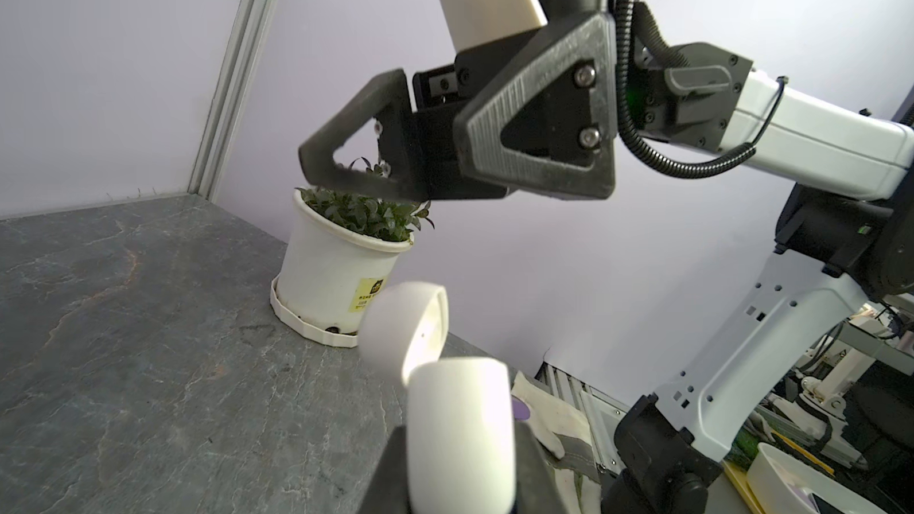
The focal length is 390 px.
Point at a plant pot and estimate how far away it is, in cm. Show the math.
Pixel: (337, 266)
Edge pixels: (305, 336), (348, 230)
Size in pixels = √((348 − 305)² + (336 − 230)²) = 114 px
Physical size ≈ 14.1 cm
Depth = focal length × physical size ÷ size in pixels = 390 × 14.1 ÷ 114 = 48.2 cm
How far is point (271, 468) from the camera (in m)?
0.32
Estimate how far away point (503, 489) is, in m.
0.06
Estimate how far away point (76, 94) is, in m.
0.47
